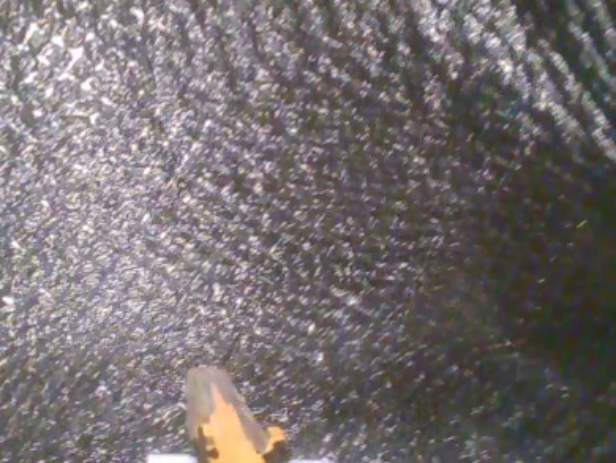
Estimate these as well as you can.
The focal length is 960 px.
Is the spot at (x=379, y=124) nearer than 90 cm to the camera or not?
Yes
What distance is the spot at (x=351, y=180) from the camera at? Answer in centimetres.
36.6 cm
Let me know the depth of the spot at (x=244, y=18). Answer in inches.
14.7 in
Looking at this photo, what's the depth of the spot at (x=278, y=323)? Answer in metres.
0.346 m
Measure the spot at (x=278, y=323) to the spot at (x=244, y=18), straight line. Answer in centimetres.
11.9 cm
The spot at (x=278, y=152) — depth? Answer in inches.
14.3 in
